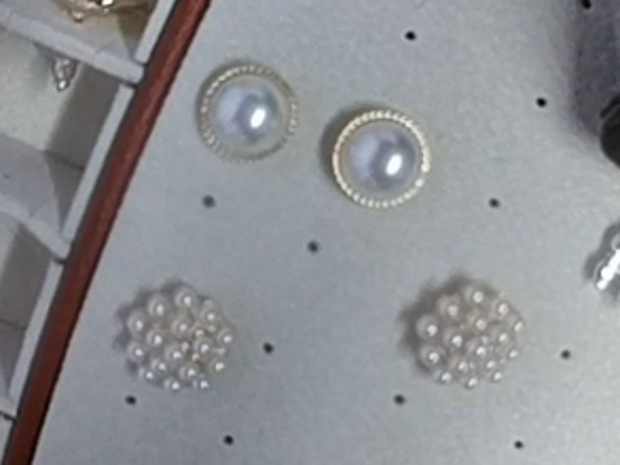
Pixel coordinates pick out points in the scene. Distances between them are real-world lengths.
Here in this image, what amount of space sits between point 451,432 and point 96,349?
4.9 centimetres

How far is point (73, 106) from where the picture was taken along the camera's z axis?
107 millimetres

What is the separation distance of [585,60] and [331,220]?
0.038 m

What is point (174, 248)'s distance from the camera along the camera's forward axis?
91mm

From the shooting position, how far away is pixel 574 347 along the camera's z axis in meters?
0.093

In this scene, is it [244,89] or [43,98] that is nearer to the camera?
[244,89]

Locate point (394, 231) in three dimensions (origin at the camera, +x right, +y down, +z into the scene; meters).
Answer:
(0.011, 0.000, 0.090)

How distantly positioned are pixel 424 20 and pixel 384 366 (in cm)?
4.4

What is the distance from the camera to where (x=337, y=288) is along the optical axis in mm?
91

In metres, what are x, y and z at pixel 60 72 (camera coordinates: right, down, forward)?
(-0.035, -0.022, 0.095)

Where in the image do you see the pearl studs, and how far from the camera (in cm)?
[248,115], 8.5 cm

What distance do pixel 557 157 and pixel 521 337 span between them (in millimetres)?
24

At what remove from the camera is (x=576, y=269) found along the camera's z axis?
0.091 metres

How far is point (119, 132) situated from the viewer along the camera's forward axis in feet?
0.292

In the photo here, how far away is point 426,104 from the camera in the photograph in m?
0.088

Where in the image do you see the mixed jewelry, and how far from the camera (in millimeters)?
[377, 159], 87 millimeters

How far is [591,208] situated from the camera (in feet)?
0.294
